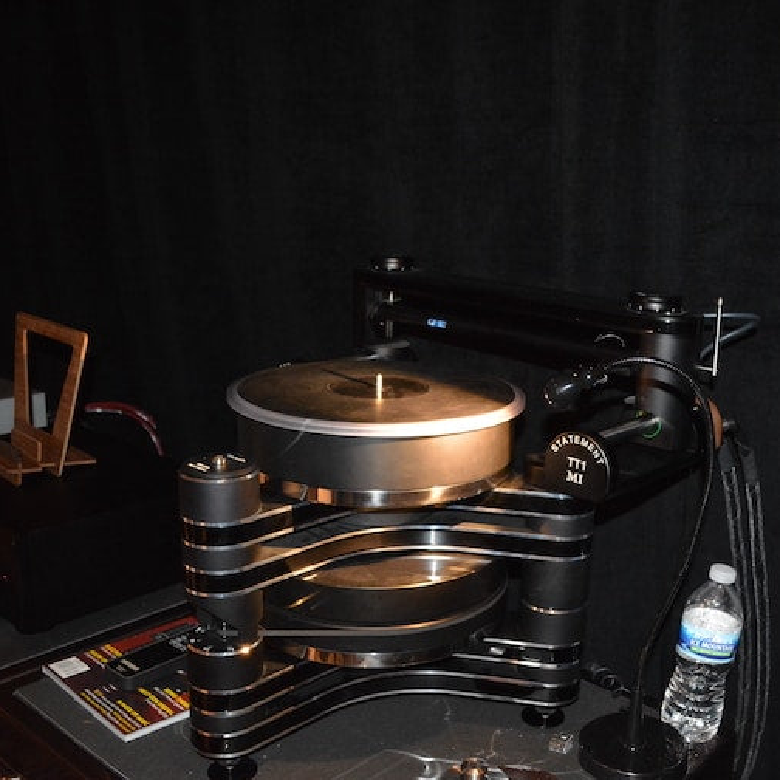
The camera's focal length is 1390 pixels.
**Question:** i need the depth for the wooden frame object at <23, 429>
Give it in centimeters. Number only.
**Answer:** 182.9

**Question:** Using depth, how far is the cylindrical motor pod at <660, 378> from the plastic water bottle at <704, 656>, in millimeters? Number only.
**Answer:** 337

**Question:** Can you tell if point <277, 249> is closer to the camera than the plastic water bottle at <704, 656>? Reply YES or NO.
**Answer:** NO

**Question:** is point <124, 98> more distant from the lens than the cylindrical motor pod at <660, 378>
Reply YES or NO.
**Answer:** YES

